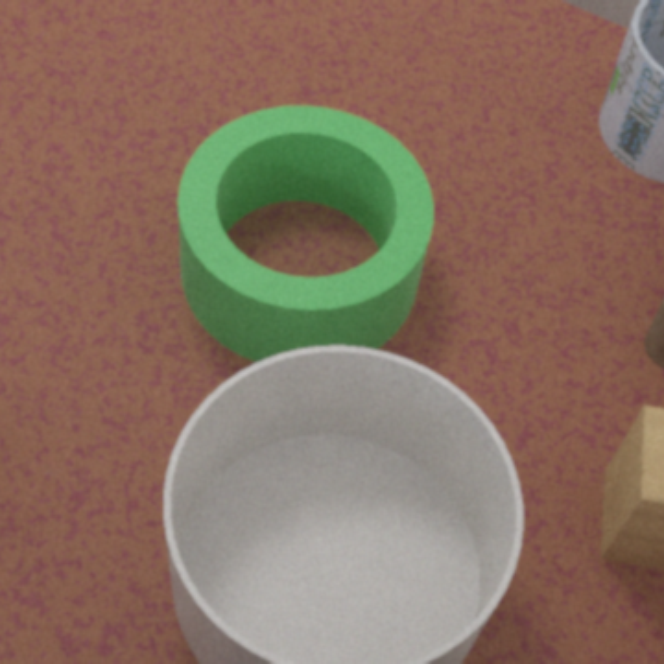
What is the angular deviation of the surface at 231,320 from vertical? 0 deg
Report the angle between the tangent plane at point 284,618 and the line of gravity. 90 deg
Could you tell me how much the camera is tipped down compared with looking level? 58 deg
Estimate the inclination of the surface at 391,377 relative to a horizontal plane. 89 deg
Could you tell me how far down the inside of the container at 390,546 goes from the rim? 6 cm
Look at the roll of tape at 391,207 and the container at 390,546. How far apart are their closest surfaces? 3 cm
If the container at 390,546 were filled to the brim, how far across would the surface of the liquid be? 12 cm
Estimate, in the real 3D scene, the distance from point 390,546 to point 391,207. 15 cm
